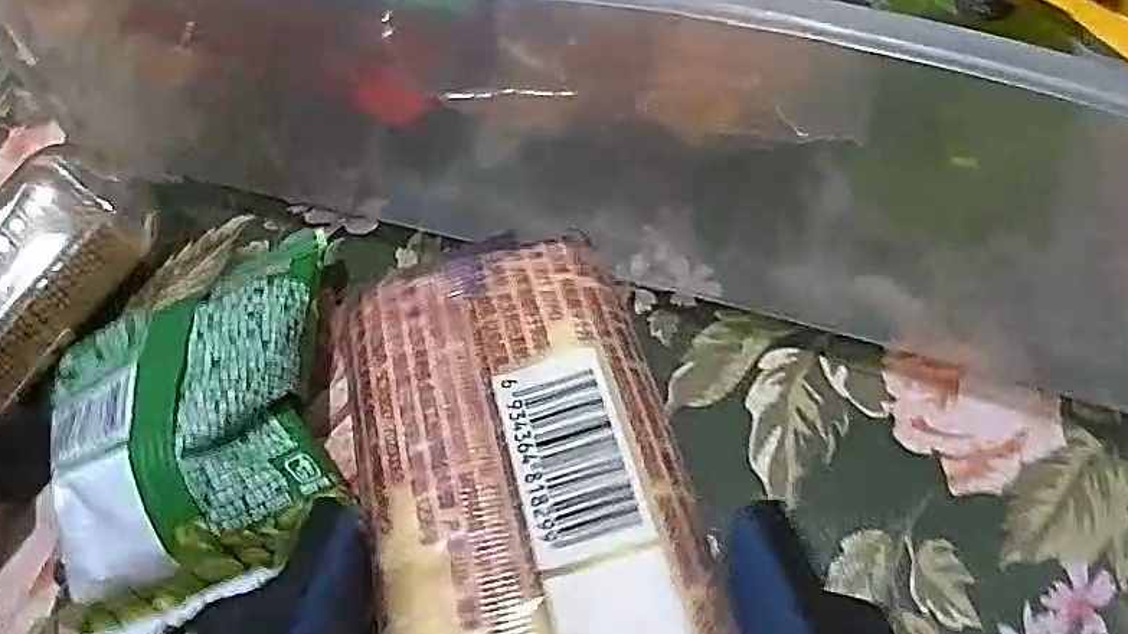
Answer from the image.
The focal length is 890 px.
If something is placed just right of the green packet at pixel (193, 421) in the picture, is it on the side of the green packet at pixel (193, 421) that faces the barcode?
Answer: yes
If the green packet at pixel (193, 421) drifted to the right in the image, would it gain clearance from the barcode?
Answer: no
